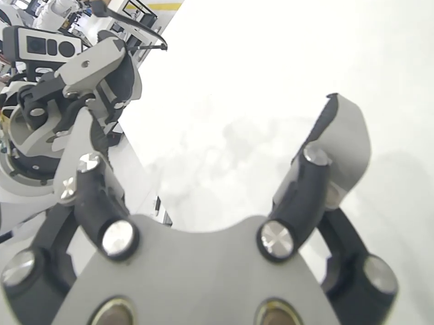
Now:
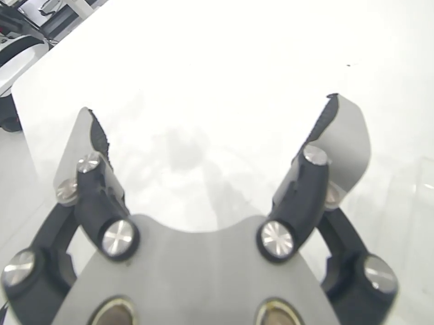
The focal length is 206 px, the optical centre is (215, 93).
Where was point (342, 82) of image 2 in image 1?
[427, 52]
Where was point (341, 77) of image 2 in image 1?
[426, 46]
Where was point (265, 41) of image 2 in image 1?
[323, 28]
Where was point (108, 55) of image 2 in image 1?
[178, 71]
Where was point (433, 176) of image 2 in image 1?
out of view
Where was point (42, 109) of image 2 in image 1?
[138, 124]
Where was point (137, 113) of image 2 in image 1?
[212, 118]
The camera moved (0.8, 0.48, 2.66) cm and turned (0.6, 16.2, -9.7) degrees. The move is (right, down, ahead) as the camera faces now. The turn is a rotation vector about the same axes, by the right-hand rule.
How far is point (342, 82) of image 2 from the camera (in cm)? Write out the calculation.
In image 1: (427, 52)
Lens distortion: small
With the camera's turn undone = (427, 52) rotated by (-0.6, -16.2, 9.7) degrees = (335, 87)
Shift in x = 335 − 342 = -7 px, too small to triangulate
Depth ≈ 22.1 cm
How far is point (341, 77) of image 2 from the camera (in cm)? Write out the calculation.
In image 1: (426, 46)
Lens distortion: small
With the camera's turn undone = (426, 46) rotated by (-0.6, -16.2, 9.7) degrees = (335, 82)
Shift in x = 335 − 341 = -6 px, too small to triangulate
Depth ≈ 22.4 cm
